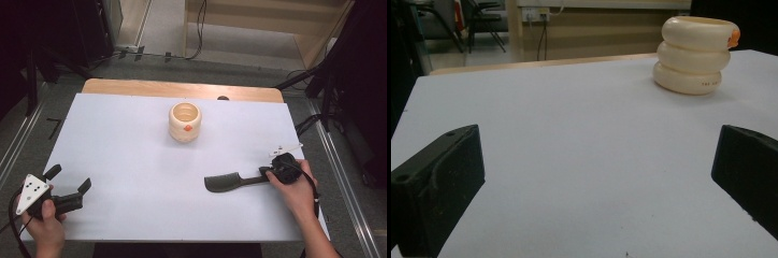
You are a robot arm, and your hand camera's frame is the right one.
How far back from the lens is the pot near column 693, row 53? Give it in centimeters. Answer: Approx. 32.2 cm
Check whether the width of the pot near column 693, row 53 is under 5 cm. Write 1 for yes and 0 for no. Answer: 0
